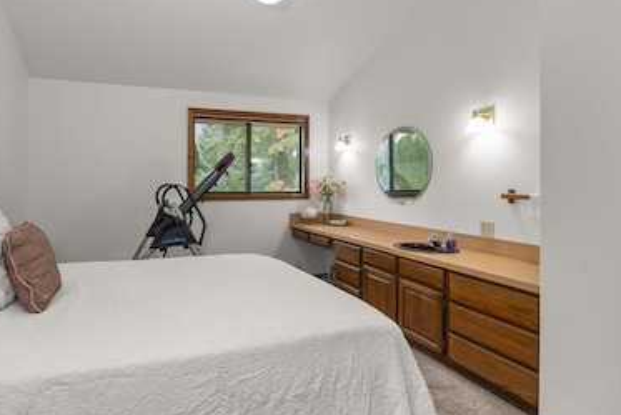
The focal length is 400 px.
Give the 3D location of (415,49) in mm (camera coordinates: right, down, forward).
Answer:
(908, -1465, 3740)

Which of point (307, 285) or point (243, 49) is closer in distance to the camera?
point (307, 285)

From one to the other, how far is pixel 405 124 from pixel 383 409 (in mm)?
2864

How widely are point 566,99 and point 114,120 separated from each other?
3.70 metres

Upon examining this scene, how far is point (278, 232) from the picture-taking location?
4764mm

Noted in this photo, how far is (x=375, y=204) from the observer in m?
4.32

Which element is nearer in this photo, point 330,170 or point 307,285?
point 307,285

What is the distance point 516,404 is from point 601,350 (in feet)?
2.19

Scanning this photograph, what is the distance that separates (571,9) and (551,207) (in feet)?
3.09

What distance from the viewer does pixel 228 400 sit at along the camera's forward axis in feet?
4.16

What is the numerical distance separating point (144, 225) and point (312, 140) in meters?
2.25

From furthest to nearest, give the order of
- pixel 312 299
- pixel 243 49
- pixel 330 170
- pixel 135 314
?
1. pixel 330 170
2. pixel 243 49
3. pixel 312 299
4. pixel 135 314

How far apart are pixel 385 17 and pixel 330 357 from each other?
3.31 metres

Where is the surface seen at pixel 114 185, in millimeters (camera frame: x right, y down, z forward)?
(-2098, -233, 3874)

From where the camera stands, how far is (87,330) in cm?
132

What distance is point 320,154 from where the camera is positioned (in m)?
5.01

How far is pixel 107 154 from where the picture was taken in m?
3.80

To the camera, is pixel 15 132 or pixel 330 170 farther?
pixel 330 170

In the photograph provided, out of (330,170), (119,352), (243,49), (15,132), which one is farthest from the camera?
(330,170)

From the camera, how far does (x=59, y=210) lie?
3.64 meters

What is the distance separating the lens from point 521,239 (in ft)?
9.88

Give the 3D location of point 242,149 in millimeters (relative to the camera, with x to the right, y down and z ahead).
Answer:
(-853, -708, 4594)

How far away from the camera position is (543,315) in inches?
89.4
